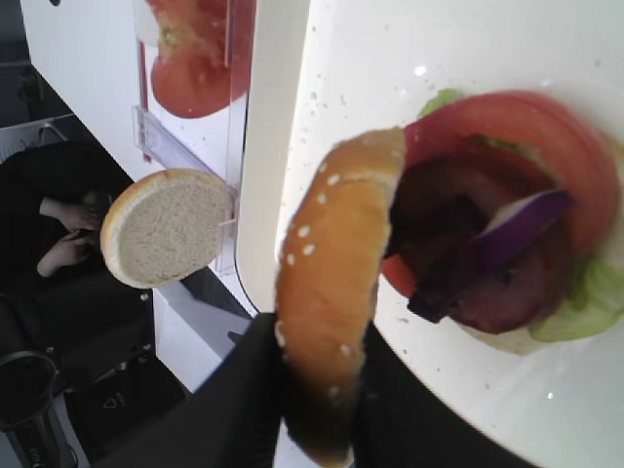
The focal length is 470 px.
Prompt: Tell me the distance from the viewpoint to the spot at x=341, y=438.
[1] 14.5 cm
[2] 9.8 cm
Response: 2

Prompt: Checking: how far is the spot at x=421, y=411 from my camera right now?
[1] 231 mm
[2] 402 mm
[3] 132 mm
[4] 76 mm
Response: 4

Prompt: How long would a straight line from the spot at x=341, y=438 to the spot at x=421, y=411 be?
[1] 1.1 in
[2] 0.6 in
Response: 1

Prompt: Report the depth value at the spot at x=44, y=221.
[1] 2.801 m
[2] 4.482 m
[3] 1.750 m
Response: 3

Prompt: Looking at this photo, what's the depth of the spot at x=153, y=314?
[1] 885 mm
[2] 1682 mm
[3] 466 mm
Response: 3

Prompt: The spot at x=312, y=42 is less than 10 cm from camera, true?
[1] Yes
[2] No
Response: 2

